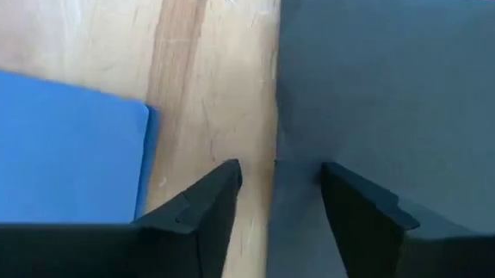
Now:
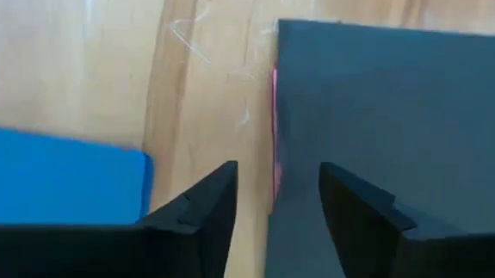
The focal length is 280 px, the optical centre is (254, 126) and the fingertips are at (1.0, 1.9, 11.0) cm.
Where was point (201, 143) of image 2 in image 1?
[216, 98]
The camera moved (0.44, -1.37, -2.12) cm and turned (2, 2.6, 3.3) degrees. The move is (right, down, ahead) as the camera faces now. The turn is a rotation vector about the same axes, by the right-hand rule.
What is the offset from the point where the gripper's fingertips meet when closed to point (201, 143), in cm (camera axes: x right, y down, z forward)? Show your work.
Match in image 1: (216, 98)
Lens distortion: small
Without the rotation = (216, 98) rotated by (-2, -2.6, -3.3) degrees = (202, 110)
Shift in y = 110 - 143 = -33 px
Pixels from centre = 110 - 126 = -16 px
Depth = (focal length × move down - pixels from centre × move ahead) / shift = (280 × (-1.37) - (-16) × (-2.12)) / (-33) = (-383.6 - 33.92) / (-33) = -417.52 / (-33) = 12.7 cm
Right of the camera = (x - centre x) × depth / focal length = (201 - 254) × 12.7 / 280 = -2.4 cm
Down from the camera = (y - centre y) × depth / focal length = (143 - 126) × 12.7 / 280 = 0.8 cm
Offset = (right, down, depth) - fingertips = (-2.4, 0.8, 12.7) - (1.0, 1.9, 11.0) = (-3.4, -1.1, 1.7) cm
Would closing now pinch that exact spot? no
